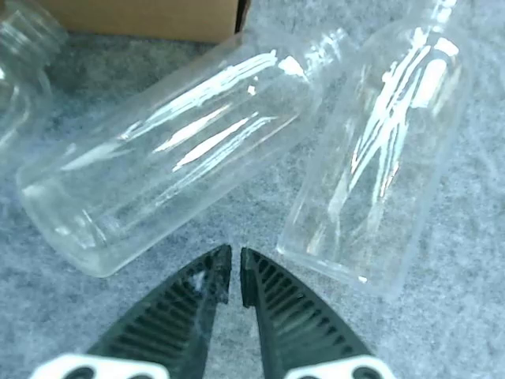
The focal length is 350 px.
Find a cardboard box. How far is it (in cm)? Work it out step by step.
Pixel: (134, 16)
Endpoints: (59, 21), (244, 21)
Size in the image = 244 - 59 = 185 px
True size ~ 6.7 cm
Distance = focal length * true size / size in the image = 350 * 6.7 / 185 = 12.7 cm
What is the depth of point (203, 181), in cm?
13.5
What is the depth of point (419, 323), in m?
0.140
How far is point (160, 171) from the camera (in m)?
0.134
